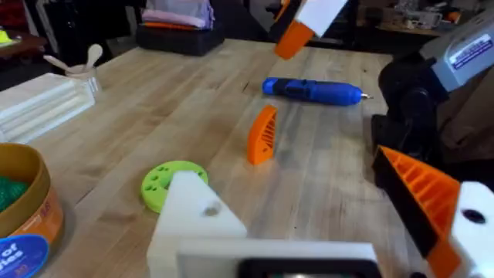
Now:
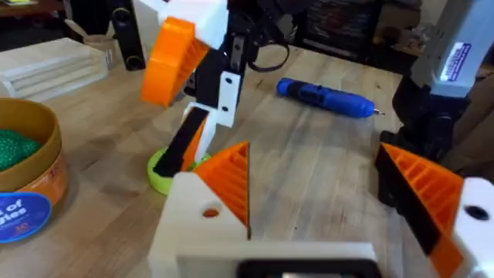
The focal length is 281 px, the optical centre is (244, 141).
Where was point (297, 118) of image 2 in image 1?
[286, 116]
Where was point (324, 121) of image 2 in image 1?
[313, 114]
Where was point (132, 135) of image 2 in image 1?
[123, 159]
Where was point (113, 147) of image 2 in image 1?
[106, 173]
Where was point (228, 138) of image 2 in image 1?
[218, 147]
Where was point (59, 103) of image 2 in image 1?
[49, 138]
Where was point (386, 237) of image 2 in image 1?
[387, 222]
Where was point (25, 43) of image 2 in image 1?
[17, 81]
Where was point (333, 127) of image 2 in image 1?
[323, 118]
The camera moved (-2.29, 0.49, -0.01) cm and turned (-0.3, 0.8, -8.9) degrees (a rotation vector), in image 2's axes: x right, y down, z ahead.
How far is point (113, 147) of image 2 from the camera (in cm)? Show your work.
In image 1: (106, 173)
Lens distortion: small
Without the rotation = (106, 173) rotated by (0.3, -0.8, 8.9) degrees = (98, 150)
Disparity in x = 98 - 113 = -15 px
Pixels from centre = 98 - 244 = -146 px
Depth = (focal length * move right - pixels from centre * move ahead) / disparity = (281 * (-2.29) - (-146) * (-0.01)) / (-15) = (-643.49 - 1.46) / (-15) = -644.95 / (-15) = 43.0 cm
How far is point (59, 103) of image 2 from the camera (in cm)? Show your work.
In image 1: (49, 138)
Lens distortion: small
Without the rotation = (49, 138) rotated by (0.3, -0.8, 8.9) degrees = (46, 106)
Disparity in x = 46 - 59 = -13 px
Pixels from centre = 46 - 244 = -198 px
Depth = (focal length * move right - pixels from centre * move ahead) / disparity = (281 * (-2.29) - (-198) * (-0.01)) / (-13) = (-643.49 - 1.98) / (-13) = -645.47 / (-13) = 49.7 cm
